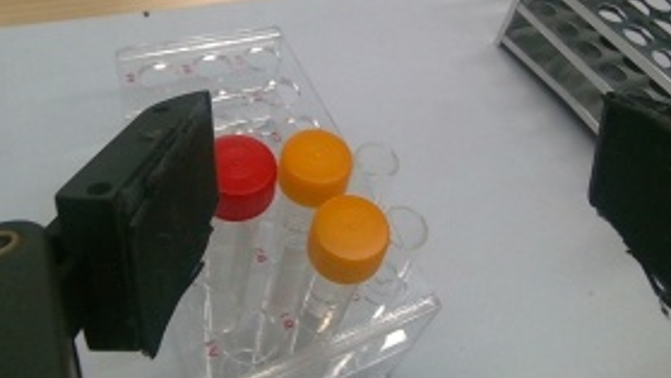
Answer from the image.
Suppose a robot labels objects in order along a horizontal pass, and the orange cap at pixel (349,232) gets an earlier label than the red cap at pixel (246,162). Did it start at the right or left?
Right

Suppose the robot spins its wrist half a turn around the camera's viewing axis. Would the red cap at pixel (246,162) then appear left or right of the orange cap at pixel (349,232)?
Right

